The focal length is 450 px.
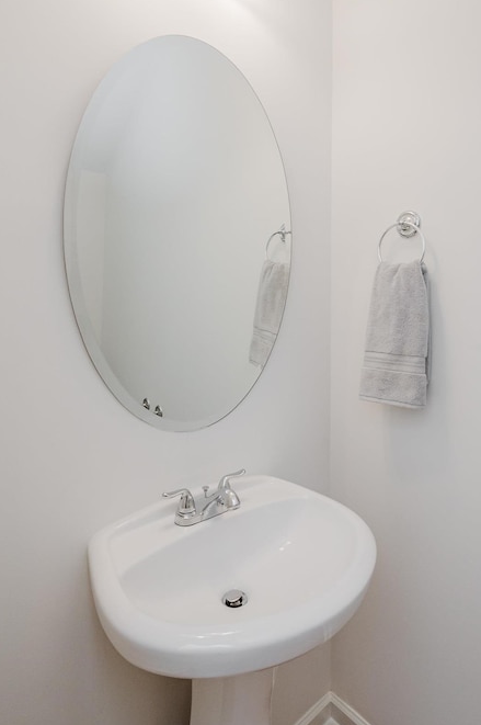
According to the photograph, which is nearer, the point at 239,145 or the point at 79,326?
the point at 79,326

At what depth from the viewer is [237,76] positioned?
1092 millimetres

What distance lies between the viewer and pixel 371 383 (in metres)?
1.21

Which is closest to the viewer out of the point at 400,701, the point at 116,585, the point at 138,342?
the point at 116,585

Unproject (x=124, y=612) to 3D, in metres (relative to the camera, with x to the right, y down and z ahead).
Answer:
(-0.18, 0.39, 0.77)

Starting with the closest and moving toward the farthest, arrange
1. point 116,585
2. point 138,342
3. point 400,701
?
point 116,585, point 138,342, point 400,701

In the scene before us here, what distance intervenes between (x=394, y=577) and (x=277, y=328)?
0.79m

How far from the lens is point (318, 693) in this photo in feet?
4.98

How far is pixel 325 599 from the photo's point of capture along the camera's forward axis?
79 centimetres

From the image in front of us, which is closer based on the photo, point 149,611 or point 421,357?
point 149,611

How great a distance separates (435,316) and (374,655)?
103 cm

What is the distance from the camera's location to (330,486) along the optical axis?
150 cm

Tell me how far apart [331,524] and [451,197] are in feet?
2.81

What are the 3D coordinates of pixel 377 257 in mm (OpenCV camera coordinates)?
(398, -308, 1258)

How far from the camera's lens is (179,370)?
1.07 m

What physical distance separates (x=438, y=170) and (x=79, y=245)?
89cm

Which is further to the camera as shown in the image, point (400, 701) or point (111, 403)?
point (400, 701)

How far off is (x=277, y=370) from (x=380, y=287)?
1.20ft

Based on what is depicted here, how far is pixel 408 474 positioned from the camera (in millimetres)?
1252

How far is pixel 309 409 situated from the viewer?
4.58 ft

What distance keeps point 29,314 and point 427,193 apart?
99 centimetres

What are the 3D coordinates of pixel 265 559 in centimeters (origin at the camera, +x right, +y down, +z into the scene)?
(6, 47, 111)

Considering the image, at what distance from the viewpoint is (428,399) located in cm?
117
